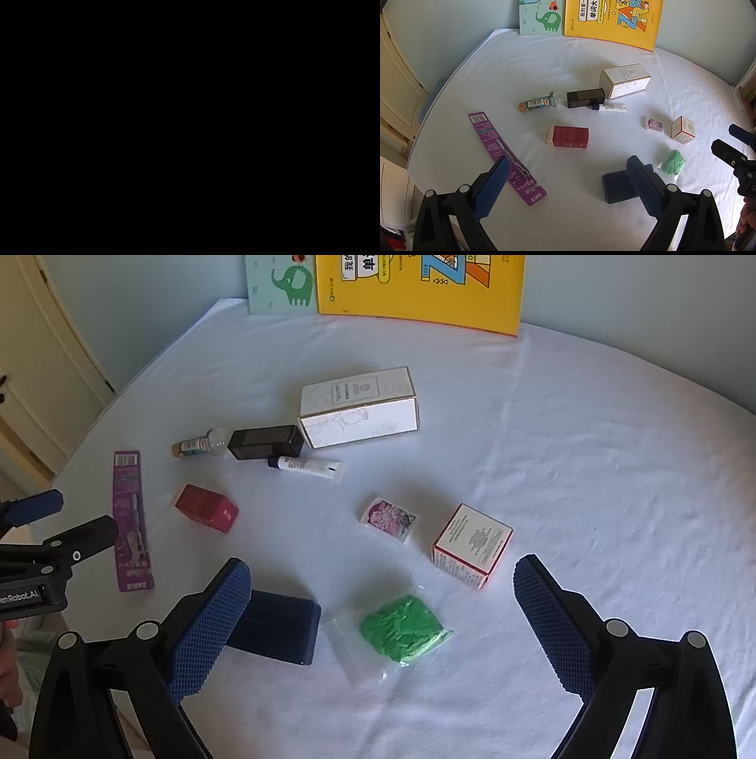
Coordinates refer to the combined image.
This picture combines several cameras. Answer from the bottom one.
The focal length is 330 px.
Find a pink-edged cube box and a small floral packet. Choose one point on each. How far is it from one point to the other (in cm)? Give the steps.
Pink-edged cube box: at (471, 544), depth ~ 21.2 cm
Small floral packet: at (390, 519), depth ~ 26.9 cm
Offset across the image ~ 5.4 cm
Depth offset = 26.9 - 21.2 = 5.7 cm
Straight-line distance = sqrt(offset across the image**2 + depth offset**2) = sqrt(5.4**2 + 5.7**2) = 7.9 cm
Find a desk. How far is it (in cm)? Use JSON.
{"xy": [592, 453], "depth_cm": 28.5}
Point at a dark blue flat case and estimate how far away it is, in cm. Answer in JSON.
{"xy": [276, 625], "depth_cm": 21.4}
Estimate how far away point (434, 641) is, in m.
0.205
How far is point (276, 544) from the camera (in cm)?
27.5
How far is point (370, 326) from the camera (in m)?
0.467
